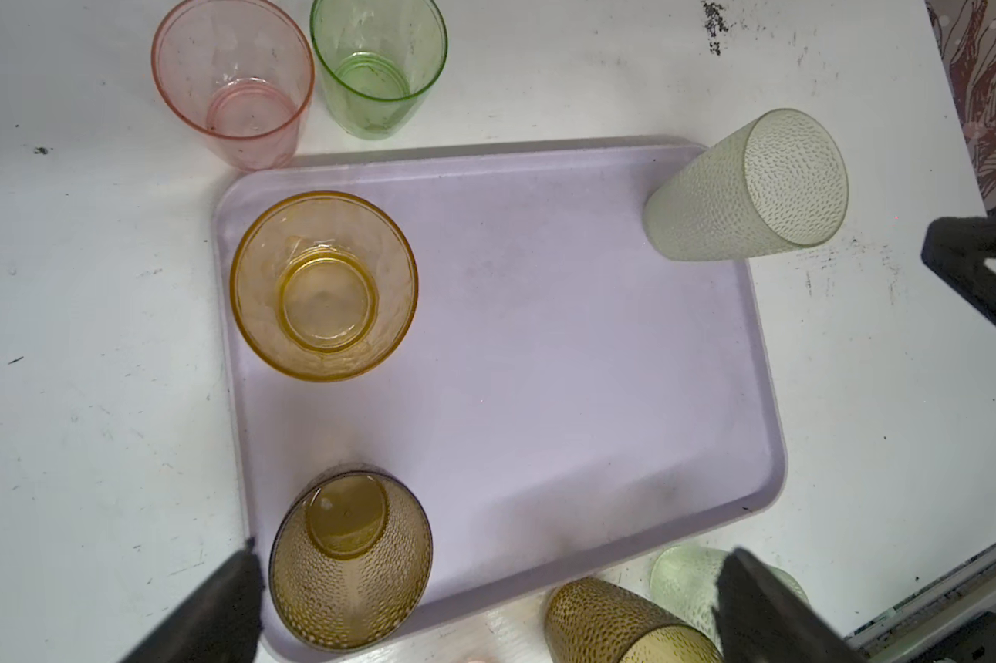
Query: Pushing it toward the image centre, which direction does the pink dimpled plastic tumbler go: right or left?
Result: Right.
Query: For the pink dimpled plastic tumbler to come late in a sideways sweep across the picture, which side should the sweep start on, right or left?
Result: Right.
